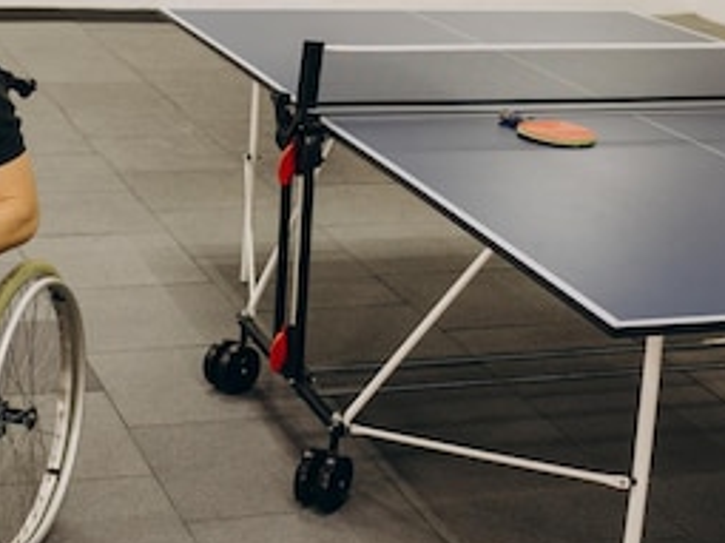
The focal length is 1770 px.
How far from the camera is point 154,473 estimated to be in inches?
134

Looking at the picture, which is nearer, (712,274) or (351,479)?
(712,274)

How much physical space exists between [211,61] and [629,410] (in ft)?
12.5

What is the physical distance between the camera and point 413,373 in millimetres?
3956

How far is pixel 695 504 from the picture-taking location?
346cm

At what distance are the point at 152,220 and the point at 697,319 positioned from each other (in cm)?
272

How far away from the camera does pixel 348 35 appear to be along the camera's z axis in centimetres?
426

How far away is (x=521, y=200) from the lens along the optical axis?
3.02 metres

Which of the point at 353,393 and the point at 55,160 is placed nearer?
the point at 353,393

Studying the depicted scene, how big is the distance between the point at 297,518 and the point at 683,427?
989 mm

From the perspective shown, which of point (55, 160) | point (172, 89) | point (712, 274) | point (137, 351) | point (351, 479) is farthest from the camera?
point (172, 89)

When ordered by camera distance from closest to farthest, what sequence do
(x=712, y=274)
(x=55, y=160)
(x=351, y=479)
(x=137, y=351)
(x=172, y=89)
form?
(x=712, y=274)
(x=351, y=479)
(x=137, y=351)
(x=55, y=160)
(x=172, y=89)

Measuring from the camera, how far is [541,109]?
3.70 m

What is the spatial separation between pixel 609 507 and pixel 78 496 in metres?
1.00

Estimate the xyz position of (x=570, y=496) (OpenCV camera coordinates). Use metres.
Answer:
(0.39, 0.43, 3.44)

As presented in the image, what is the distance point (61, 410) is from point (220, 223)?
1.96 meters

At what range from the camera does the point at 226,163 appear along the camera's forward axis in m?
5.70

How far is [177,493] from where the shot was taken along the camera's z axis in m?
3.32

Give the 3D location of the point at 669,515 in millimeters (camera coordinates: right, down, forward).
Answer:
(572, 456, 3396)

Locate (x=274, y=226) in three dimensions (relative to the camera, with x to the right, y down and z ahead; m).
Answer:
(-0.25, -0.13, 4.99)

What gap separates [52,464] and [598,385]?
1419mm

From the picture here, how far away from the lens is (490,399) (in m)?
3.87

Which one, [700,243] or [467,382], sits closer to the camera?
[700,243]
